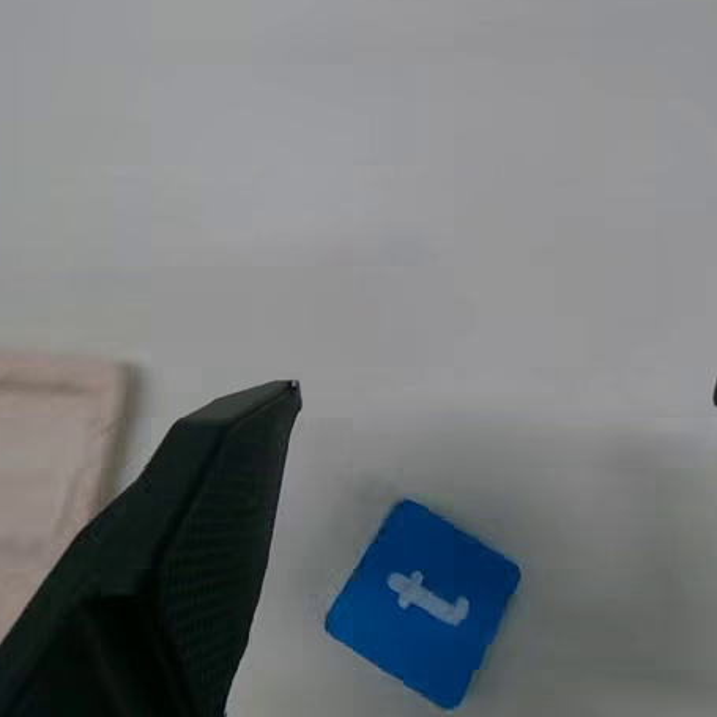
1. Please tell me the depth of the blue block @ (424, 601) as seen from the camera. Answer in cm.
12.4
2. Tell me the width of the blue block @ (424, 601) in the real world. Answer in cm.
3.0
